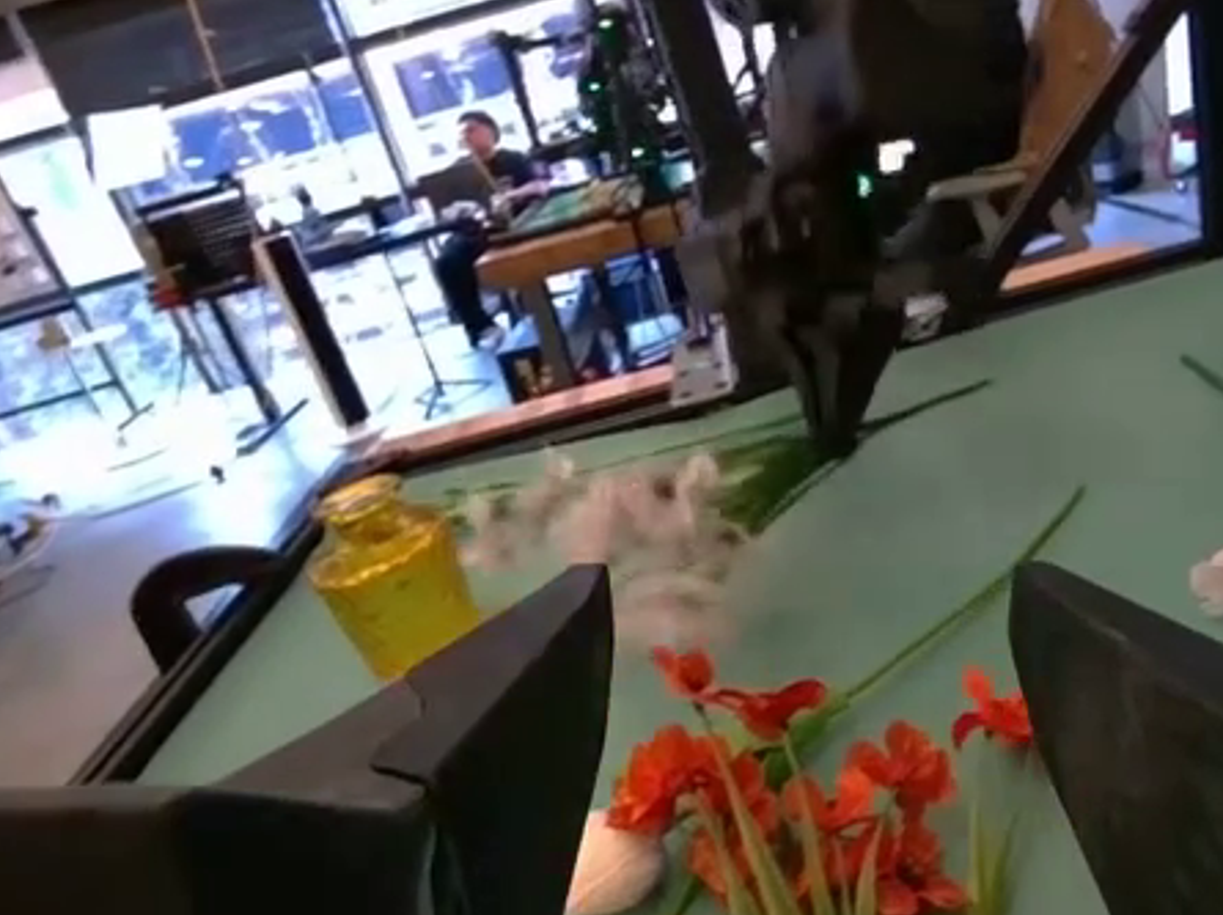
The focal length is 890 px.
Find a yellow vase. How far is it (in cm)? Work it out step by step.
Position in the image: (386, 572)
Opposite edges: (330, 610), (452, 526)
Size in pixels = √((452 − 330)² + (610 − 526)²) = 148 px
Real size ≈ 7.1 cm
Depth = focal length × real size ÷ size in pixels = 890 × 7.1 ÷ 148 = 42.7 cm
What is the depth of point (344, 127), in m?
3.771
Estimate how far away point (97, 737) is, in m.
2.232
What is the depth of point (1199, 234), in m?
0.686
